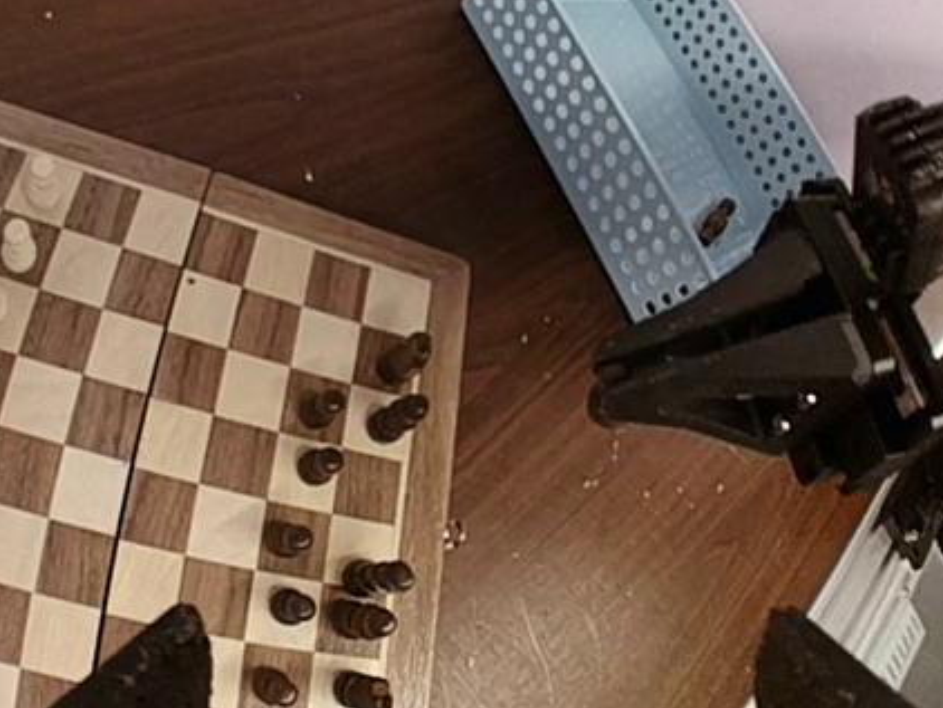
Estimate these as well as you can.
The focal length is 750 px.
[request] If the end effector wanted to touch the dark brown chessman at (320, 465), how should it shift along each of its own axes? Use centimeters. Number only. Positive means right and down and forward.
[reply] [-6.7, 10.8, 17.0]
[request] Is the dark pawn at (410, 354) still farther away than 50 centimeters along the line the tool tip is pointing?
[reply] No.
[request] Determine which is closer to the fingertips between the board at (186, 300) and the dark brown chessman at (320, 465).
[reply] dark brown chessman
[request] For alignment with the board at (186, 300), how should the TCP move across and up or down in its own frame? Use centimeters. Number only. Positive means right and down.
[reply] [-13.2, 5.7]
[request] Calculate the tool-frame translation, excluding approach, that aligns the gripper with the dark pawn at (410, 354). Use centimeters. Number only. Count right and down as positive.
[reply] [-3.4, 8.4]
